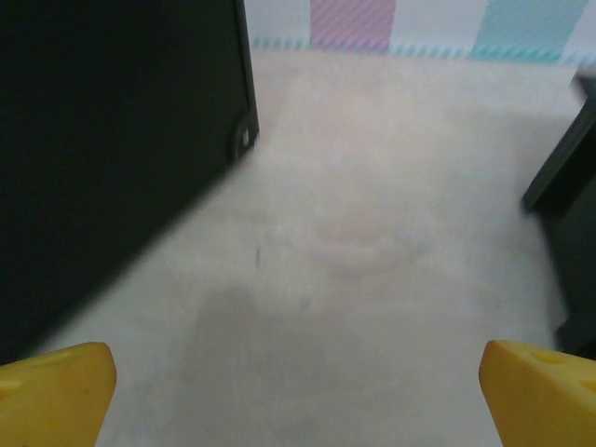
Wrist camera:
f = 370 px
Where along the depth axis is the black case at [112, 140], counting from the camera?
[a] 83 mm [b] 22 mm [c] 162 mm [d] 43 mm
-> [c]
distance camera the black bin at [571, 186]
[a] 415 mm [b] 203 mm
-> [b]
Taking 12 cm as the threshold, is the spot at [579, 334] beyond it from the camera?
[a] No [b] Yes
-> [b]
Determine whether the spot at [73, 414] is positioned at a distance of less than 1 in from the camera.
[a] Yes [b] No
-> [b]
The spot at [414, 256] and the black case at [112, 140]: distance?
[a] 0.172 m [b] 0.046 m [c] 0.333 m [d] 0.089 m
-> [a]
